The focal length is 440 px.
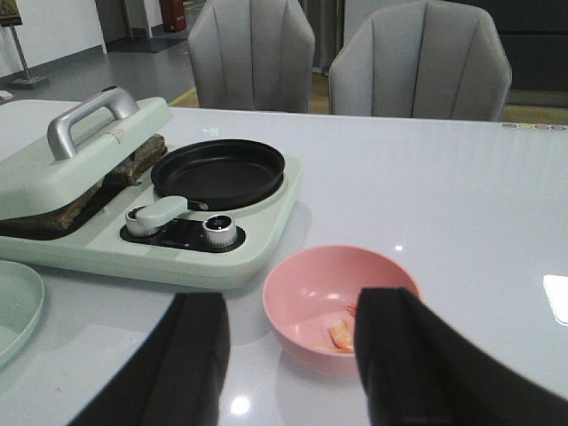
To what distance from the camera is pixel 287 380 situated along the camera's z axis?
36.6cm

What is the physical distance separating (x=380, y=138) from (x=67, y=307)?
1.899 ft

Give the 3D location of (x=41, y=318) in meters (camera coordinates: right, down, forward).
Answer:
(-0.237, 0.114, 0.435)

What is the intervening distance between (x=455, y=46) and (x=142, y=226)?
109.4 centimetres

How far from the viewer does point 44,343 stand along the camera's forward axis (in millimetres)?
407

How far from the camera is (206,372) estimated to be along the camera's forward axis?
0.080 meters

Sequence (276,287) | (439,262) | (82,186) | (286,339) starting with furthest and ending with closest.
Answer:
(439,262), (82,186), (276,287), (286,339)

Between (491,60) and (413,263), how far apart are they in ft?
2.816

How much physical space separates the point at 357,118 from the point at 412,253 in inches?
17.59

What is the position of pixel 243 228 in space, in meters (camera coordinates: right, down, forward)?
(-0.040, 0.027, 0.455)

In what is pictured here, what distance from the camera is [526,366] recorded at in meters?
0.371

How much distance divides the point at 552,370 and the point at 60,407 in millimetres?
402

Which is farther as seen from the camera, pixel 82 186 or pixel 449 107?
pixel 449 107

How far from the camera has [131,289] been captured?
1.531 feet

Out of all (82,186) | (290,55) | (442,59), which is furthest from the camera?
(290,55)

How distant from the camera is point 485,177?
0.662 metres

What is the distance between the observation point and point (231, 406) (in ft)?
1.139

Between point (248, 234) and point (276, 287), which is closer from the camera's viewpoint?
point (276, 287)

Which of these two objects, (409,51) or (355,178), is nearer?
(355,178)

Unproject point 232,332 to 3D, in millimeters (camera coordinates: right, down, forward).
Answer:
(-47, 122, 411)

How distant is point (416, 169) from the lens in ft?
2.271

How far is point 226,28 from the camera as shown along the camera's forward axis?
1720 millimetres

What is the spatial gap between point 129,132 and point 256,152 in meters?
0.165
